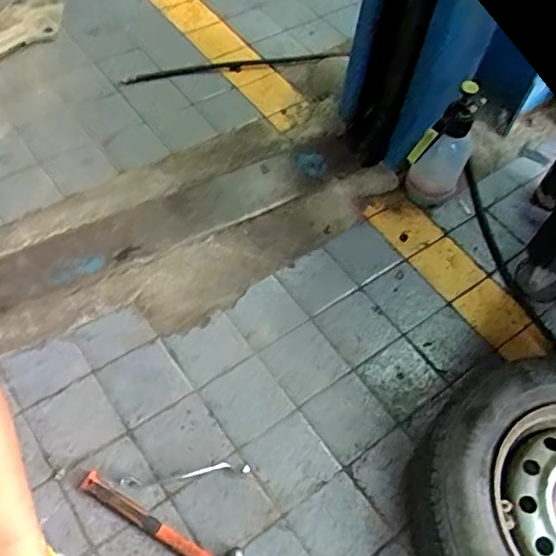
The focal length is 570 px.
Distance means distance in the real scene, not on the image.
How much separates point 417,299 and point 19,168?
1.07 m

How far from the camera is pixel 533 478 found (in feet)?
3.33

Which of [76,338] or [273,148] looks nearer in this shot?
[76,338]

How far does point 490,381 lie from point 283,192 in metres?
0.72

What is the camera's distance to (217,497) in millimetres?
1089

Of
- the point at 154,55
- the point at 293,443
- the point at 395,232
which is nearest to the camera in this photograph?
the point at 293,443

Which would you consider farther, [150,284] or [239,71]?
[239,71]

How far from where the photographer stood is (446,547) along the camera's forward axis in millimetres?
911

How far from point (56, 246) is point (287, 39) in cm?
135.6

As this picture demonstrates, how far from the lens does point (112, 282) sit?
1339mm

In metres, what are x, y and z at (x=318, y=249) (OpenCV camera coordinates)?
(0.100, -0.070, 1.409)

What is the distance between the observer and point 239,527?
3.502 feet

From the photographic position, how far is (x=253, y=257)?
1391 mm

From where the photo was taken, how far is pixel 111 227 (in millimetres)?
1349

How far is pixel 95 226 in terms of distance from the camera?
1371mm

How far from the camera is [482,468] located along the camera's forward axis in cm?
101.0

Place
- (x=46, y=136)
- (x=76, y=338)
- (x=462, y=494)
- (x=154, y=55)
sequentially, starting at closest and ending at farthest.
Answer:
(x=462, y=494)
(x=76, y=338)
(x=46, y=136)
(x=154, y=55)

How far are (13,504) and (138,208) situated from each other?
110.8 centimetres

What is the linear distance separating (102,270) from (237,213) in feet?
1.22

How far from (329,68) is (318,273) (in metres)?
0.71

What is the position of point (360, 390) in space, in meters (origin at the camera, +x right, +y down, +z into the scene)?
(0.180, 0.244, 1.244)

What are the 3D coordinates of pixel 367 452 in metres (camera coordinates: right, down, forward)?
(0.181, 0.354, 1.163)
